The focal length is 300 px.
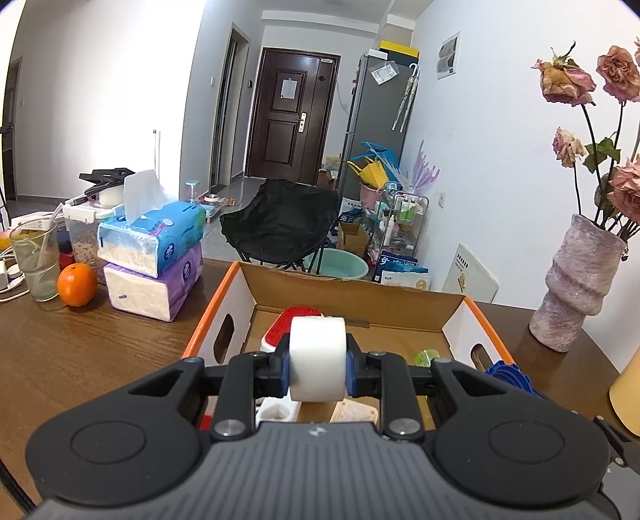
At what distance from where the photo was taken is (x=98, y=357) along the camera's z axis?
263 mm

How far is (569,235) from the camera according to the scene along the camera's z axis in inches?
15.23

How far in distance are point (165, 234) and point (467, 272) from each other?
128.7 cm

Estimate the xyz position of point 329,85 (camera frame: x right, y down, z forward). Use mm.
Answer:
(149, -2681, 3858)

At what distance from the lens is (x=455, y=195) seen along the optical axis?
4.996 feet

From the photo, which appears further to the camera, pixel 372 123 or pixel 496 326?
pixel 372 123

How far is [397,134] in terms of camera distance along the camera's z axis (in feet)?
8.609

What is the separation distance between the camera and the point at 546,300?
442mm

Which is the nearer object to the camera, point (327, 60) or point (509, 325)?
point (509, 325)

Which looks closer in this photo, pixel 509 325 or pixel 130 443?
pixel 130 443

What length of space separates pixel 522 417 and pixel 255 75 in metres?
4.782

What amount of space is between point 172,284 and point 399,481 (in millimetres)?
358

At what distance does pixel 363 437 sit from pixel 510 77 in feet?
5.011

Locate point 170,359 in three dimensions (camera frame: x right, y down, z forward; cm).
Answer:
(-16.6, 10.3, 29.5)

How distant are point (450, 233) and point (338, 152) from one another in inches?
125.79

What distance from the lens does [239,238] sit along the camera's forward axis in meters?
1.464

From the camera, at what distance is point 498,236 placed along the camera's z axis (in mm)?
1071

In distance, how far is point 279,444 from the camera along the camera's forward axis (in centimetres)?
5.4

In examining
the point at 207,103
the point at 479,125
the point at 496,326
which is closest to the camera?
the point at 496,326

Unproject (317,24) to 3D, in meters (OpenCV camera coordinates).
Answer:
(-0.016, -3.550, 3.317)

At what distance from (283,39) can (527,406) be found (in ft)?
15.923

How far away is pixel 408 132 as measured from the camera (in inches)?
100.96

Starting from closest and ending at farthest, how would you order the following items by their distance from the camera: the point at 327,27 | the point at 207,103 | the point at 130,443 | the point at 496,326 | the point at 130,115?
the point at 130,443, the point at 496,326, the point at 130,115, the point at 207,103, the point at 327,27
